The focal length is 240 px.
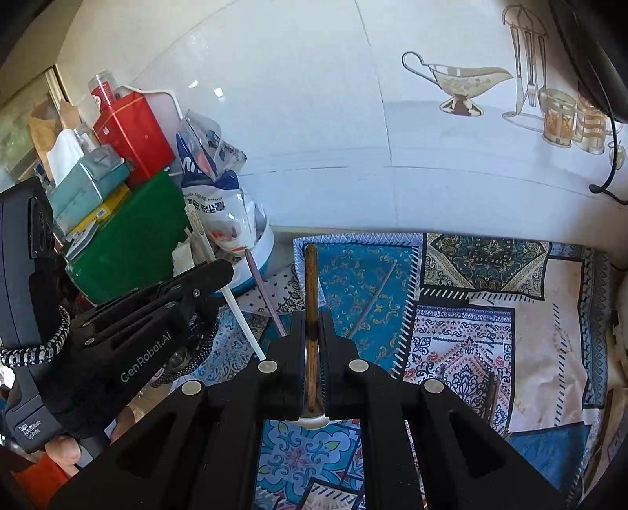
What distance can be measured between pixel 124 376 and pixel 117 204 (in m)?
0.48

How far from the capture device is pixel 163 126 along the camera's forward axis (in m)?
0.38

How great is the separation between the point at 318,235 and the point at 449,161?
270 mm

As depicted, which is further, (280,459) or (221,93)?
(221,93)

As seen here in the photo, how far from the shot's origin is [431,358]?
11.20 inches

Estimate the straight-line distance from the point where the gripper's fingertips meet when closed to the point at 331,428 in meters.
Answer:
0.23

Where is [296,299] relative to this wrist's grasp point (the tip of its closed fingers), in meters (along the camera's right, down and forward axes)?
(-0.018, 0.034, 0.289)

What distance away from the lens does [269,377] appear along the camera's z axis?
0.241 ft

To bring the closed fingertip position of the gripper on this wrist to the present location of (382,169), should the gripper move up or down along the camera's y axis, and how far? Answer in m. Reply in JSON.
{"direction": "up", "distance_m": 0.164}

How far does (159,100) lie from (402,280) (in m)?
0.57

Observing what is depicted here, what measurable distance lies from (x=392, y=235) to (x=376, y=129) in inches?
6.73

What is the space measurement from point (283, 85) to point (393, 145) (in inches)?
6.61

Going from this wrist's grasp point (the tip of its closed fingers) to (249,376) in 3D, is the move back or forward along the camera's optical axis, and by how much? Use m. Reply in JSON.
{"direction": "back", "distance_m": 0.056}

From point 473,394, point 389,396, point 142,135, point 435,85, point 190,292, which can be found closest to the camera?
point 389,396

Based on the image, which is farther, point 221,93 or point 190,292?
point 221,93

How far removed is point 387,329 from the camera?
0.34 metres

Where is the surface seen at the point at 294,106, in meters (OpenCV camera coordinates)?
(-0.016, -0.211, 0.287)

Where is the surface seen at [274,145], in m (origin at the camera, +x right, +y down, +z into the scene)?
(-0.050, -0.179, 0.350)

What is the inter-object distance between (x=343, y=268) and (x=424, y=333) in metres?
0.19

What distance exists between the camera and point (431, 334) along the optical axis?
1.003 ft

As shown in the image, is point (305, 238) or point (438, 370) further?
point (305, 238)

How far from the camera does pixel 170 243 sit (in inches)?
17.35

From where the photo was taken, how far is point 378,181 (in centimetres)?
33.5

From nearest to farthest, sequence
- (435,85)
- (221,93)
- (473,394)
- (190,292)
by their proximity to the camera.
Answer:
(190,292) < (435,85) < (473,394) < (221,93)

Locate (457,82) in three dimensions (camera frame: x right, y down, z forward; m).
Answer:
(0.169, -0.199, 0.178)

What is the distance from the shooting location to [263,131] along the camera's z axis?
335 millimetres

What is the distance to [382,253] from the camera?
0.42m
